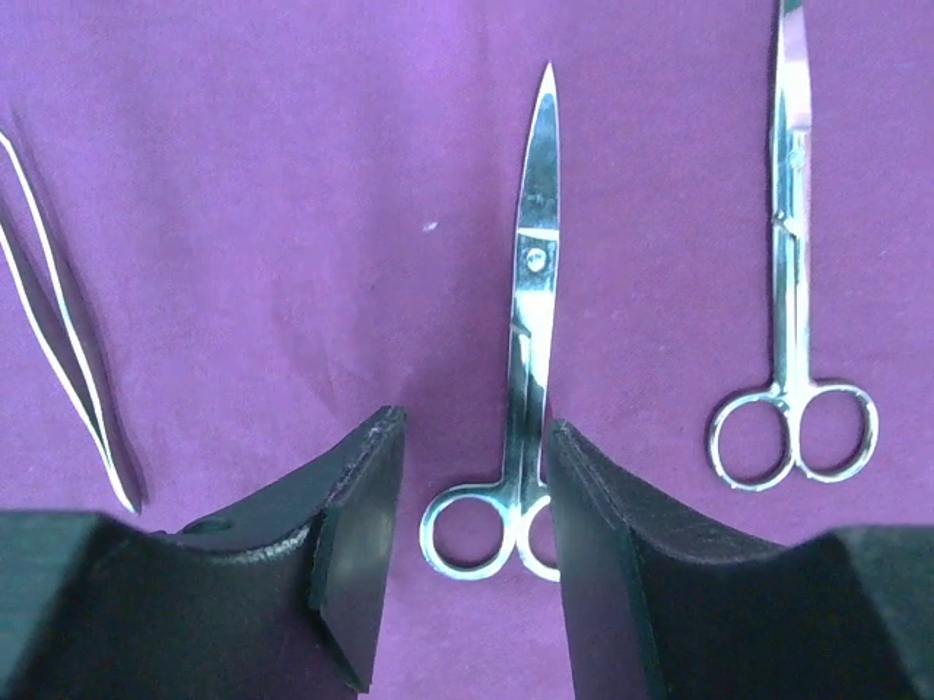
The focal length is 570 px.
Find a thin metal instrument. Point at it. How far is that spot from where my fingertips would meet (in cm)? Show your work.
Where the fingertips would meet: at (473, 426), depth ≈ 14.9 cm
Thin metal instrument: at (69, 350), depth ≈ 14.2 cm
Forward = object depth − fingertip depth = 14.2 − 14.9 = -0.7 cm
Right of the fingertips ≈ -10.2 cm
Down from the fingertips ≈ -2.0 cm
Distance = √(forward² + right² + down²) = √((-0.7)² + (-10.2)² + (-2.0)²) = 10.4 cm
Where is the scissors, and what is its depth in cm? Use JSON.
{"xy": [517, 496], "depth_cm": 15.7}
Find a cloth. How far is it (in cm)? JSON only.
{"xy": [280, 181], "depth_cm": 13.9}
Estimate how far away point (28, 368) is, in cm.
14.3
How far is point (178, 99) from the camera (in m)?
0.135
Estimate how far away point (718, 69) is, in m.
0.141
